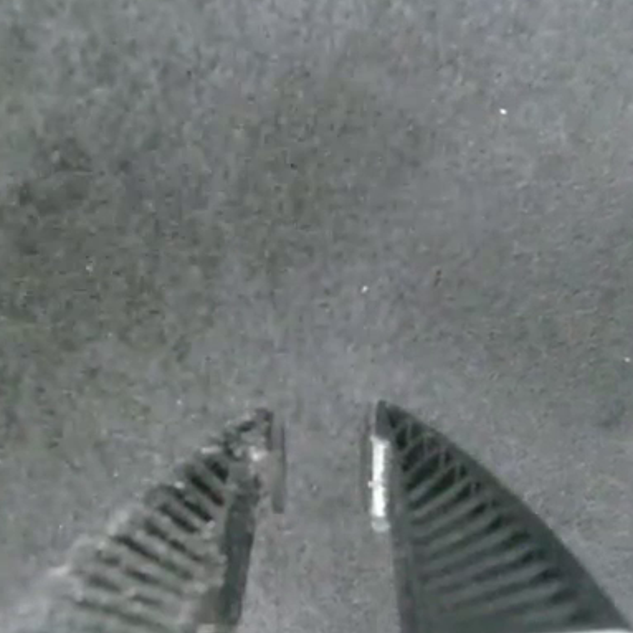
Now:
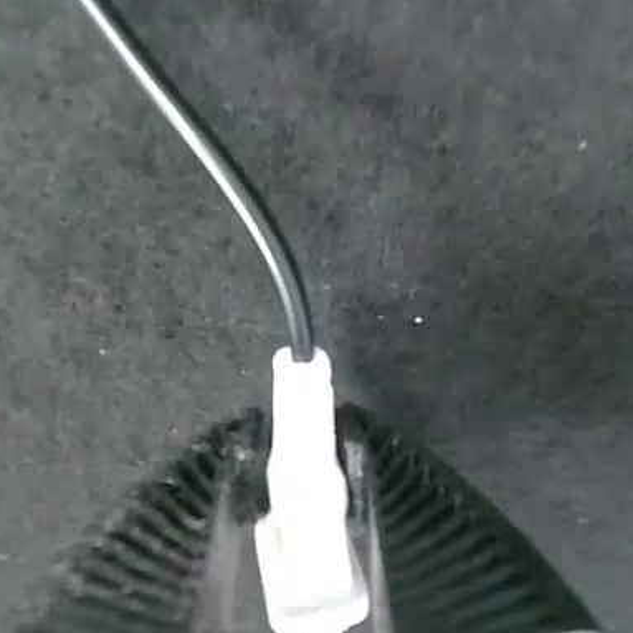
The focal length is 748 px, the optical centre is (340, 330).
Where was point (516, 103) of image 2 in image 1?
[313, 257]
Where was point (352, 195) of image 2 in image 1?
[195, 327]
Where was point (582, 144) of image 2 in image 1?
[367, 286]
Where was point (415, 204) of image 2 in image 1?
[245, 333]
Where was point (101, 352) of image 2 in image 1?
out of view
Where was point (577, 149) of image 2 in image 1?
[363, 290]
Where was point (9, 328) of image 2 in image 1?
out of view
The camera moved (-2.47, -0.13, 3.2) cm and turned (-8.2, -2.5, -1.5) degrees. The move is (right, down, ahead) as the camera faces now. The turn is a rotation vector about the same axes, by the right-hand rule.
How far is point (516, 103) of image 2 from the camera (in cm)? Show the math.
Same point in image 1: (313, 257)
Lens distortion: small
Without the rotation = (313, 257) rotated by (8.2, 2.5, 1.5) degrees = (349, 146)
Disparity in x = 349 - 516 = -167 px
Pixels from centre = 349 - 340 = 9 px
Depth = (focal length * move right - pixels from centre * move ahead) / disparity = (748 * (-2.47) - 9 * 3.2) / (-167) = (-1847.56 - 28.8) / (-167) = -1876.36 / (-167) = 11.2 cm
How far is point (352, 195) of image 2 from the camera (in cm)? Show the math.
Same point in image 1: (195, 327)
Lens distortion: small
Without the rotation = (195, 327) rotated by (8.2, 2.5, 1.5) degrees = (229, 216)
Disparity in x = 229 - 352 = -123 px
Pixels from centre = 229 - 340 = -111 px
Depth = (focal length * move right - pixels from centre * move ahead) / disparity = (748 * (-2.47) - (-111) * 3.2) / (-123) = (-1847.56 - (-355.2)) / (-123) = -1492.36 / (-123) = 12.1 cm
